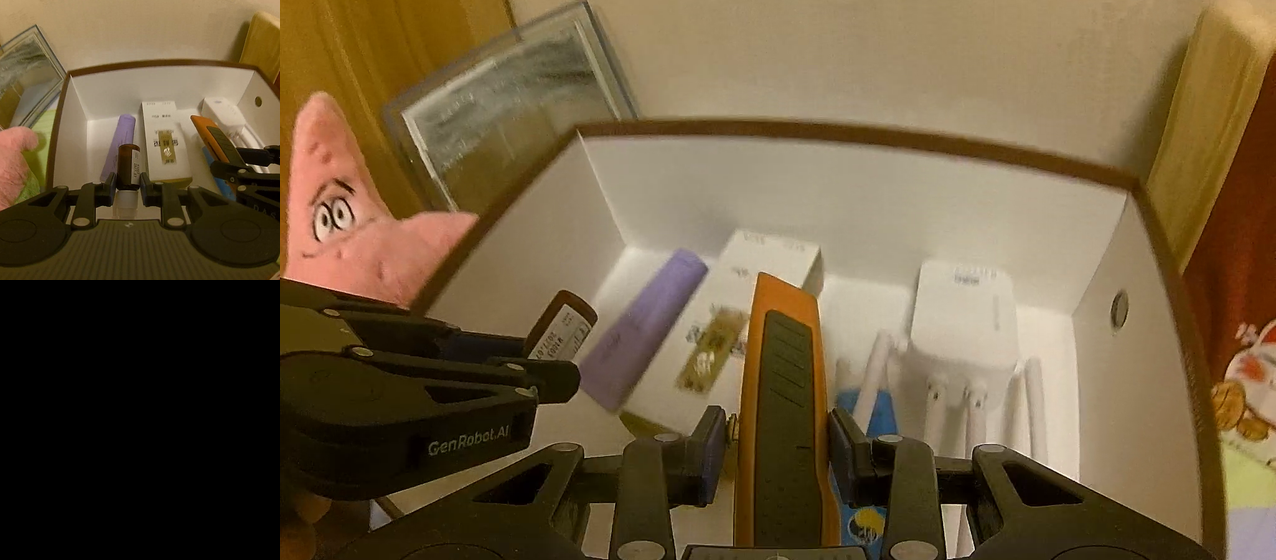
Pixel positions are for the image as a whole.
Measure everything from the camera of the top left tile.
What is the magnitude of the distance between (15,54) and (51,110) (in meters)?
0.15

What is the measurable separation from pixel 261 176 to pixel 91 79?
232 millimetres

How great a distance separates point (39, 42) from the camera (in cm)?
24.2

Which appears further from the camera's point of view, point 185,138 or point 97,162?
point 185,138

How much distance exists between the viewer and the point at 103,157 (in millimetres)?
253

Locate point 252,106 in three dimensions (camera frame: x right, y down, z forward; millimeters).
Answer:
(236, -67, 269)

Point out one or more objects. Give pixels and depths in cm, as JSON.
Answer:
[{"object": "flat white carton", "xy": [165, 142], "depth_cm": 22.8}, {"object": "purple tube", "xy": [119, 134], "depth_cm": 25.1}, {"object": "brown bottle", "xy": [128, 165], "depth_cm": 14.7}]

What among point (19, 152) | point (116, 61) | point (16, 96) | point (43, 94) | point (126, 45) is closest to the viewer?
point (19, 152)

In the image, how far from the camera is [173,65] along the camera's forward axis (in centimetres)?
21.4

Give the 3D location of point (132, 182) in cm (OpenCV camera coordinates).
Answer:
(-0.6, 3.7, 13.8)

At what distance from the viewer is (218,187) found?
220 mm

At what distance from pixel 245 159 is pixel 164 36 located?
326 millimetres

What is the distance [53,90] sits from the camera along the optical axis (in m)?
0.31

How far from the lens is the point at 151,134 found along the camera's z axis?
0.23m

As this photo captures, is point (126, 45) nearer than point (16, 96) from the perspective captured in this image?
No

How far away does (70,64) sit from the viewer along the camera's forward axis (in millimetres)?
344

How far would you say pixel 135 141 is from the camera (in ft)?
0.85

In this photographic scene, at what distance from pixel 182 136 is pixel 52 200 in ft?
0.65
